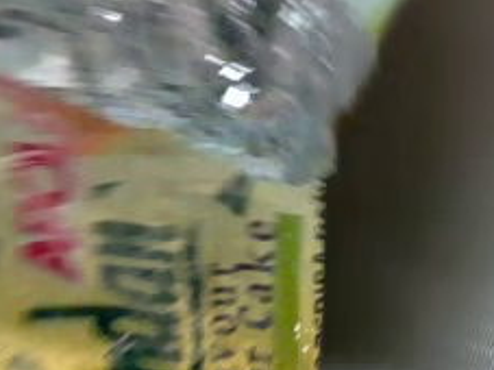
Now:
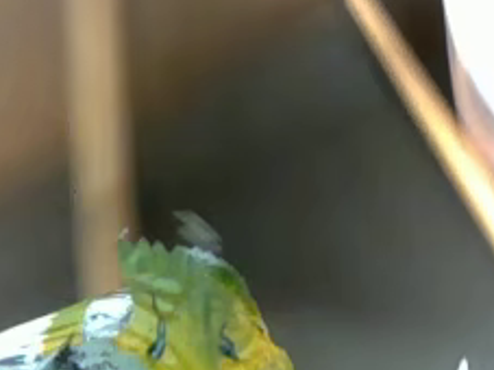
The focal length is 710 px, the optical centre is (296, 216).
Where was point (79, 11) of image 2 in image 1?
out of view
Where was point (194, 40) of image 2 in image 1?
out of view
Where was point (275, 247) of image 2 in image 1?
out of view
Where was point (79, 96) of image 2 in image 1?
out of view
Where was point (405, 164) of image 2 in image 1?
out of view
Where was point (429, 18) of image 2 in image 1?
out of view
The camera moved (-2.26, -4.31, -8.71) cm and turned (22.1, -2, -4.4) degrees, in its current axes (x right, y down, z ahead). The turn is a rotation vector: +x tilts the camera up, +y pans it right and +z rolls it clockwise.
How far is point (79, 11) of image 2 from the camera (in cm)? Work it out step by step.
Match in image 1: out of view, so can't triangulate
Estimated depth ≈ 20.6 cm
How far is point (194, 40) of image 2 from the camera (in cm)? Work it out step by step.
Match in image 1: out of view, so can't triangulate
Estimated depth ≈ 20.0 cm
